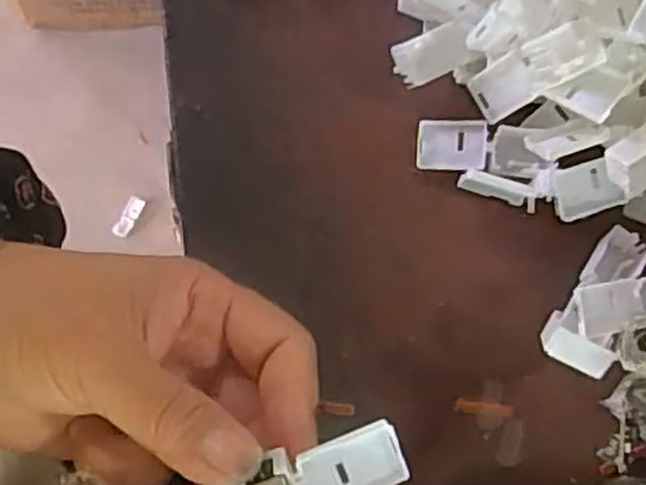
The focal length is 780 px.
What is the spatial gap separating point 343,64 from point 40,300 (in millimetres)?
160

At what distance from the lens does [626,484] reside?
28.0 centimetres

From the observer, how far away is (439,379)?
0.978 feet

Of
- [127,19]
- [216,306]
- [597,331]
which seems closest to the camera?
[216,306]

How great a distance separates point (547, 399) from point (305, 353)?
111 mm

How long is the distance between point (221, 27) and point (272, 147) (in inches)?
2.22

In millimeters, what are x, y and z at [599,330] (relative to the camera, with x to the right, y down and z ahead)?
(103, 33, 289)

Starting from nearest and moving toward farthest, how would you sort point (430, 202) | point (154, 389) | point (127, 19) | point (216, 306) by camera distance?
1. point (154, 389)
2. point (216, 306)
3. point (430, 202)
4. point (127, 19)

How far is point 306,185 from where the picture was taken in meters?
0.319

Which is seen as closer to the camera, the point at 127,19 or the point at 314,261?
the point at 314,261

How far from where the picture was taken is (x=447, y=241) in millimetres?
313

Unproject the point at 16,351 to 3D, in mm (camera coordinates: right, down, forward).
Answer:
(-87, 31, 223)

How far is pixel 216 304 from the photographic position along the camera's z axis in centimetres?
24.6

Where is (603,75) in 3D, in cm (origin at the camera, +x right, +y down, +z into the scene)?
(10.2, -6.1, 28.6)

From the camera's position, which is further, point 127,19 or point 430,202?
point 127,19

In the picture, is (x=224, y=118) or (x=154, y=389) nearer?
(x=154, y=389)

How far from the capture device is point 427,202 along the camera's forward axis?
1.041 feet

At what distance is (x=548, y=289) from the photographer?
0.307 meters

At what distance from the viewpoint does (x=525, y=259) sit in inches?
12.27

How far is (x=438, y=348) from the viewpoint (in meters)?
0.301

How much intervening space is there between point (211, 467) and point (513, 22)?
0.618 ft

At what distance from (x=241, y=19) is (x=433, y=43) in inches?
3.29

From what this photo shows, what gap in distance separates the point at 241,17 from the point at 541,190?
0.143 m
